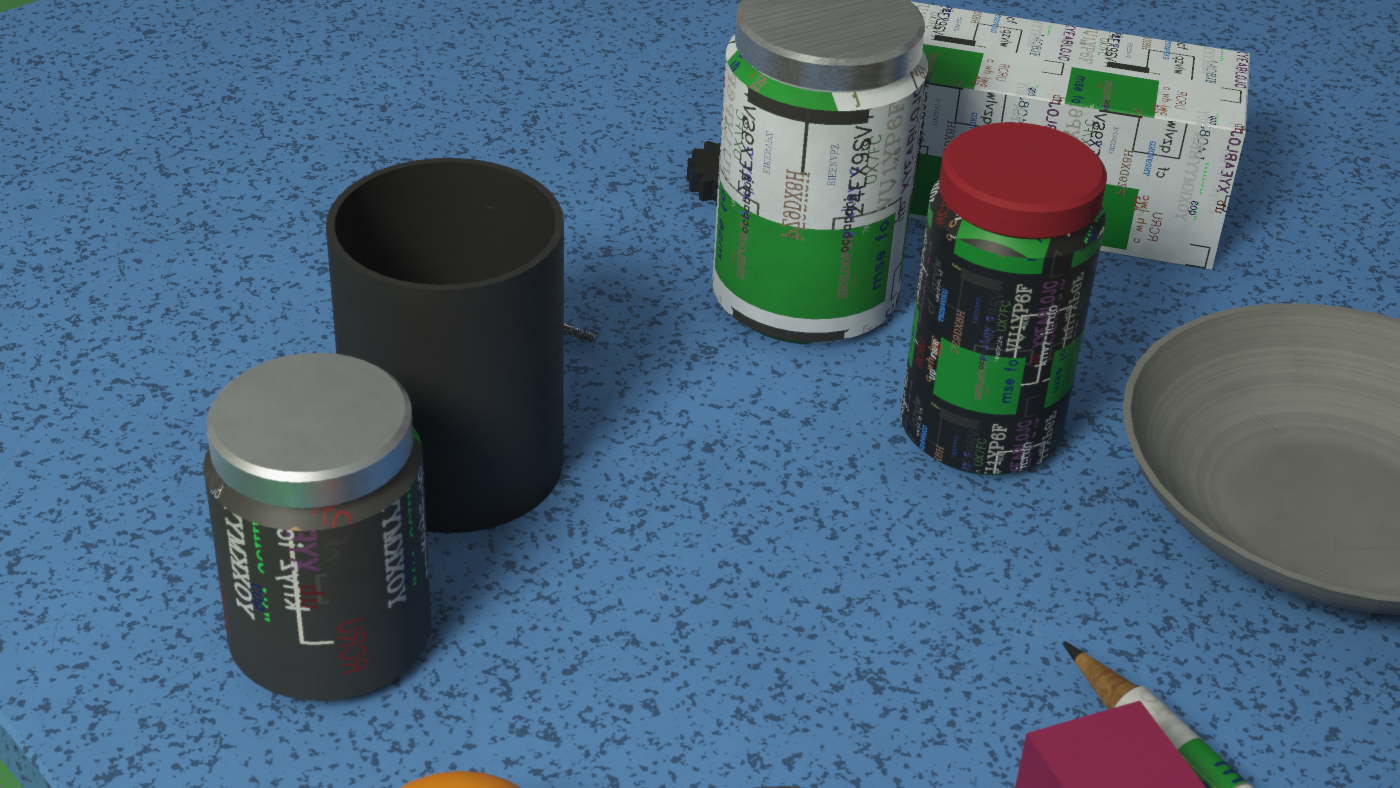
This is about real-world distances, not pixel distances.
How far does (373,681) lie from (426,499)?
0.287ft

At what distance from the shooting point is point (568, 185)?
0.96 meters

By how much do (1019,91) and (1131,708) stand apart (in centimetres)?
33.7

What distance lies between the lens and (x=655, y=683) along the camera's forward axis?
71.0cm

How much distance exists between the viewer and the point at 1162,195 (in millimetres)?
907

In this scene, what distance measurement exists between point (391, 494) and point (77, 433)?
0.683 feet

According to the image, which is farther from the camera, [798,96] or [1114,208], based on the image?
[1114,208]

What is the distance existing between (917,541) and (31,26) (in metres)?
0.56

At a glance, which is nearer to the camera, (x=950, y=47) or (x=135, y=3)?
(x=950, y=47)

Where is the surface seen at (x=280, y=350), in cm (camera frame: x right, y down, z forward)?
(-17.5, -1.8, 84.8)

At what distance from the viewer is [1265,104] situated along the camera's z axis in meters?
1.04

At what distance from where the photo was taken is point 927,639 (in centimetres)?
73.3

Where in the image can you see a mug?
[460,334]

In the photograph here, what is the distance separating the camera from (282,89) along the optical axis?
3.322 feet

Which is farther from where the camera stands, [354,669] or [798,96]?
[798,96]

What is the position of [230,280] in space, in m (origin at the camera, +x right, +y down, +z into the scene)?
(-0.204, -0.049, 0.885)

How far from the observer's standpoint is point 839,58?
2.562 ft

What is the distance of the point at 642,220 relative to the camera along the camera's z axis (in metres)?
0.94
